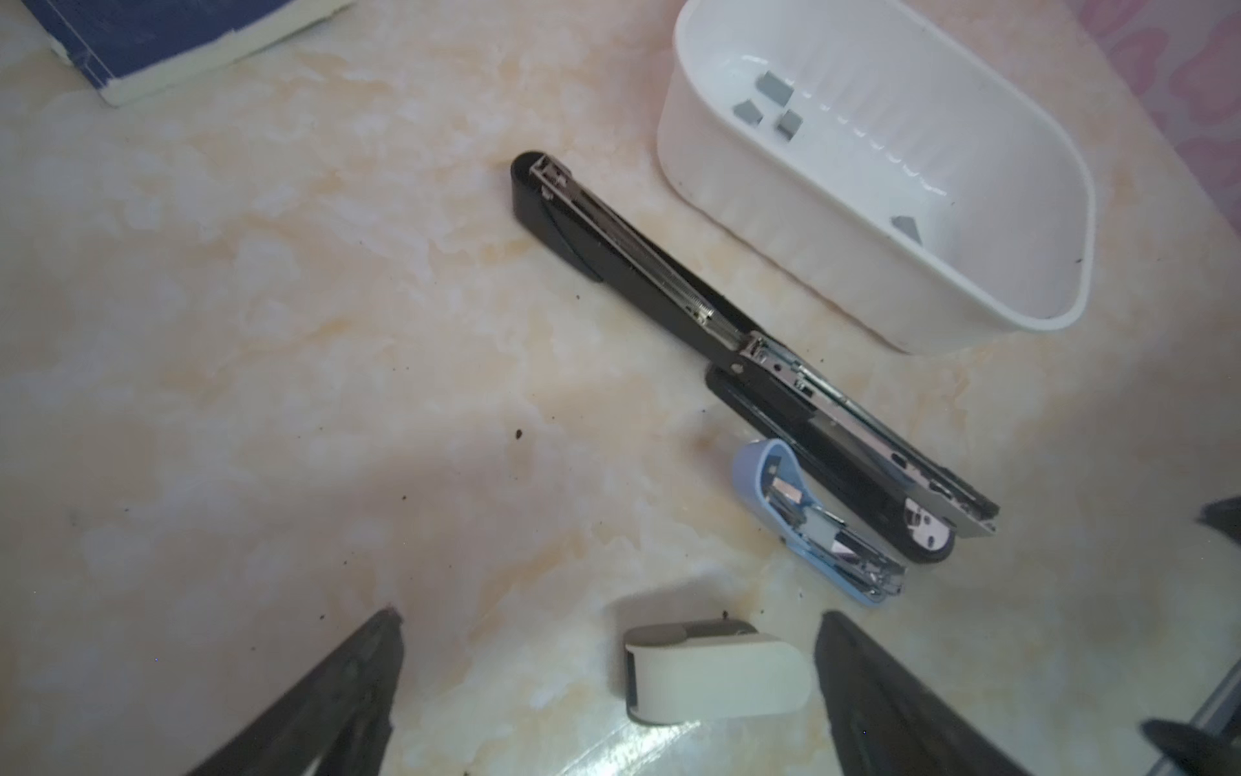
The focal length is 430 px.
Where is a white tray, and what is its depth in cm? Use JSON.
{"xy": [920, 138], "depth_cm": 29.7}
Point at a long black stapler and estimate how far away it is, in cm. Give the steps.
Position in the image: (920, 505)
Edge pixels: (512, 186), (956, 535)
Span in the image = √((956 - 512)² + (535 - 186)²) = 565 px
True span ≈ 26.6 cm
Depth = focal length × true span / span in the image = 430 × 26.6 / 565 = 20.2 cm
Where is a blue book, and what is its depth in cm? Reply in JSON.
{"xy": [136, 44], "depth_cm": 20.1}
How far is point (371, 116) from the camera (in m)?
0.230
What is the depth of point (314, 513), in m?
0.172
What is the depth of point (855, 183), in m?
0.298
